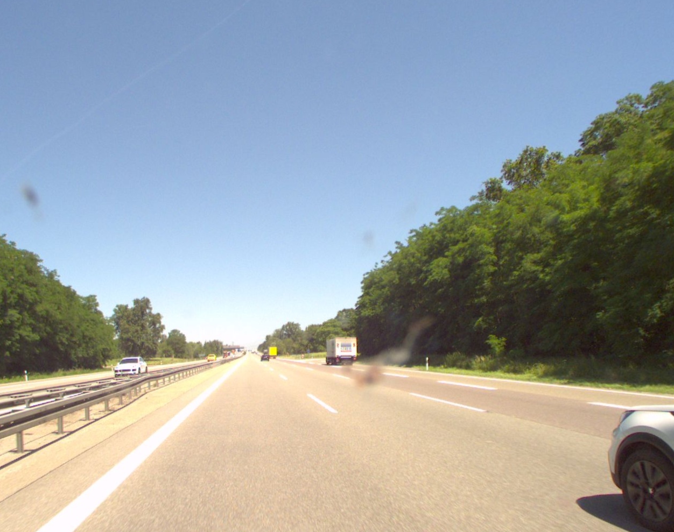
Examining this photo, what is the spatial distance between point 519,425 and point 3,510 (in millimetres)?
9582

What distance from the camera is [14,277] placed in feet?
166

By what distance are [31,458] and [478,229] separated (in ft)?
152

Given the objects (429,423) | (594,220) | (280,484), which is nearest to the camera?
(280,484)

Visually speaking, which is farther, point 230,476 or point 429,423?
point 429,423

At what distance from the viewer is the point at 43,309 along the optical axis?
5570 cm

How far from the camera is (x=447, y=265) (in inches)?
2089

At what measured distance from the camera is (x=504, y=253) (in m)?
47.1

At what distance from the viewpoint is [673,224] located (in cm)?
3025

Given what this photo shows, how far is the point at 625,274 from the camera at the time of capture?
3018cm

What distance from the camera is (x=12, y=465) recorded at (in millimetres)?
6419

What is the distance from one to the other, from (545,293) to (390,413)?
32.8m

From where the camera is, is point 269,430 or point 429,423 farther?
point 429,423

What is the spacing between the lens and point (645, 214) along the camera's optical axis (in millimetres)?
30286

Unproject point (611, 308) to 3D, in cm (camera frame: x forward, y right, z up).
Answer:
(2973, 1367, -241)

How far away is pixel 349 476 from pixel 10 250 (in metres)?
58.1

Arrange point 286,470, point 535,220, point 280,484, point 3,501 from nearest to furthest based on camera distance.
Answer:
point 3,501 → point 280,484 → point 286,470 → point 535,220

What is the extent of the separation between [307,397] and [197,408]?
4594 mm

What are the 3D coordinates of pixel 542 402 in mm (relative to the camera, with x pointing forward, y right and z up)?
(16093, 5810, -3997)

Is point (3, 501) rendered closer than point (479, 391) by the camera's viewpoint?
Yes

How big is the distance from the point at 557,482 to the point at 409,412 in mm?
7054

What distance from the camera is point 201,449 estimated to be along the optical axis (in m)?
7.76

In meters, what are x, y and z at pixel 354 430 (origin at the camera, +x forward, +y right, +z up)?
(10.10, 0.31, -3.18)
